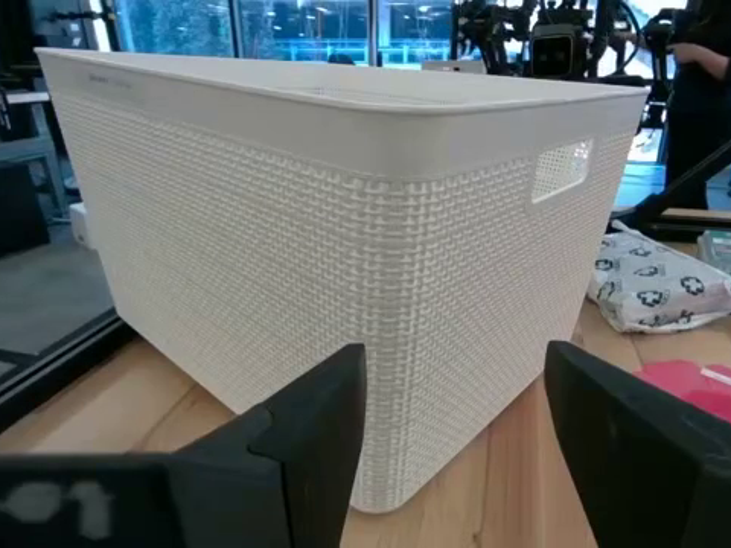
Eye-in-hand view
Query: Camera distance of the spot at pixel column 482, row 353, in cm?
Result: Depth: 26.9 cm.
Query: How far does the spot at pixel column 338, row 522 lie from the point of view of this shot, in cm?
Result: 8.2 cm from the camera.
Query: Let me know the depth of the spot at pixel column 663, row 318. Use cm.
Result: 43.2 cm.
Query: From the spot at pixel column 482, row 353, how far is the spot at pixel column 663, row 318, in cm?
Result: Best guess: 26.9 cm.
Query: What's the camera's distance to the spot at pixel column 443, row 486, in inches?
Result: 11.3 in or so.
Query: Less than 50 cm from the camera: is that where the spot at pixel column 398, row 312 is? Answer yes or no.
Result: Yes.
